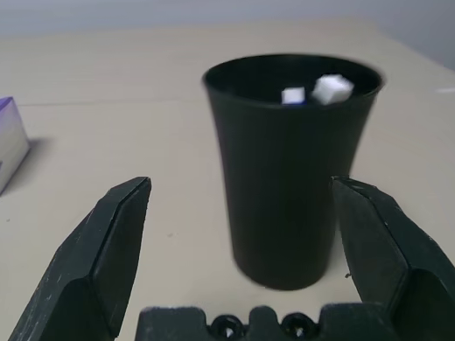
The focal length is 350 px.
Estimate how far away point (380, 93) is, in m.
0.458
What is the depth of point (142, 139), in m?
0.380
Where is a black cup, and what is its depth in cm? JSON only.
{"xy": [282, 151], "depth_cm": 14.6}
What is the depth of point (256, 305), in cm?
19.0
